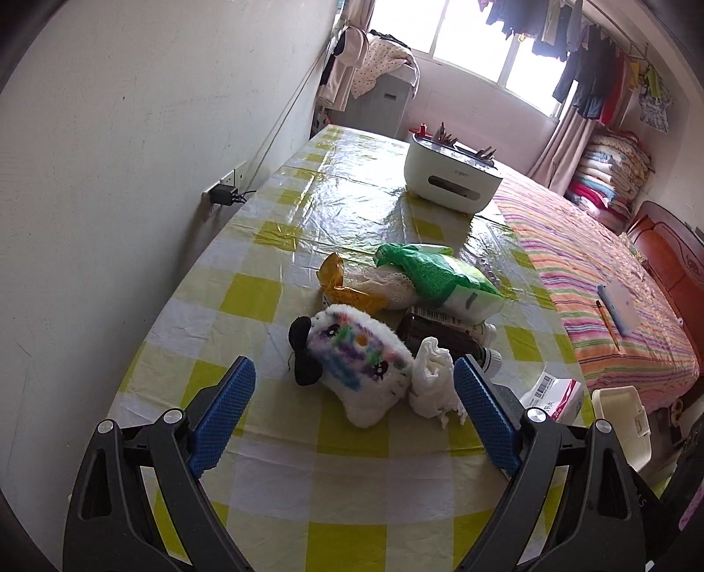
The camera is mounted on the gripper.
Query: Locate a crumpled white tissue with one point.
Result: [434, 379]
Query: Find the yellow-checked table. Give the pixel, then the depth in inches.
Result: [308, 462], 6.6 inches
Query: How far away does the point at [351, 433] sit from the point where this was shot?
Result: 7.6 inches
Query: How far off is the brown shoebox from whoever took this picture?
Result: I can't tell, because I don't see any brown shoebox.
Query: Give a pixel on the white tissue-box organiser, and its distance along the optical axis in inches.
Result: [453, 176], 18.4 inches
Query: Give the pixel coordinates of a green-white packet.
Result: [440, 277]
